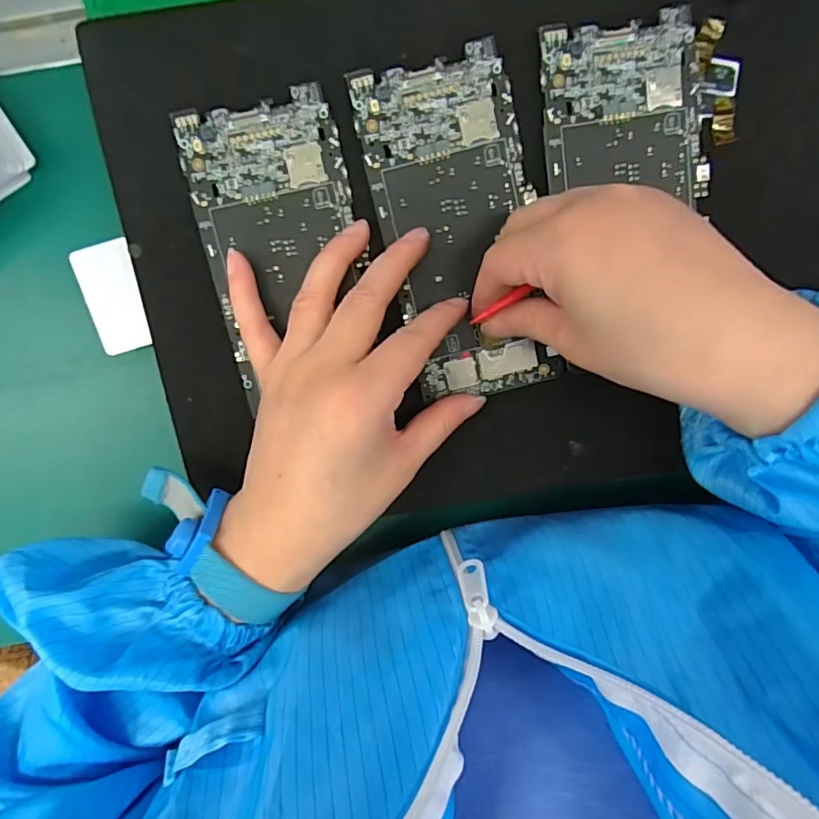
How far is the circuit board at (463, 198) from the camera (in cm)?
25.3
